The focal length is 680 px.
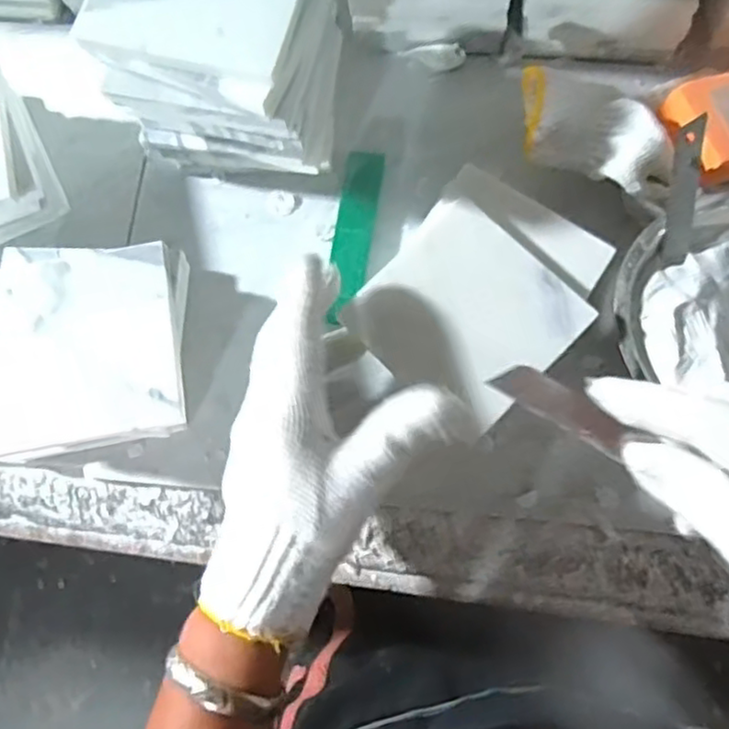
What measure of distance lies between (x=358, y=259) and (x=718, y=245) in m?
0.214

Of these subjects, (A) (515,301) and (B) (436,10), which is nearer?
(A) (515,301)

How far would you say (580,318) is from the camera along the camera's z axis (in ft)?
1.180

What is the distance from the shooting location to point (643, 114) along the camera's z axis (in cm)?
38.8

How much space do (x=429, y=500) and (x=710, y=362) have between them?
0.172 m

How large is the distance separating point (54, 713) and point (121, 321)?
101.9cm

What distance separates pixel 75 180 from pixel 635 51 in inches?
15.03

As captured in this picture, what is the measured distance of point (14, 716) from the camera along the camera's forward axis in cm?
109.8

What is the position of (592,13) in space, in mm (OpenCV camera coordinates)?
(141, -217, 400)

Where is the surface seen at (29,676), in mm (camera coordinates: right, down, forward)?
(-529, 491, 1114)

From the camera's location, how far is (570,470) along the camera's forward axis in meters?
0.389

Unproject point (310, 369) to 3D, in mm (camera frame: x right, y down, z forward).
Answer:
(-25, 2, 316)

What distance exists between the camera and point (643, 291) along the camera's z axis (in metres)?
0.378

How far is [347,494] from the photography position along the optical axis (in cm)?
30.0

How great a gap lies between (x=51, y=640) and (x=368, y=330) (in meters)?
1.033

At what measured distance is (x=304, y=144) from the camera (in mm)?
395

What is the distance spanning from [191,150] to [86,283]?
4.18 inches

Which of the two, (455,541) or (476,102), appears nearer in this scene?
(455,541)

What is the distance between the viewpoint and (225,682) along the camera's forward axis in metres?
0.292

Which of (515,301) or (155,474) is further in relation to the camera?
(155,474)

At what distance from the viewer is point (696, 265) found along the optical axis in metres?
0.384
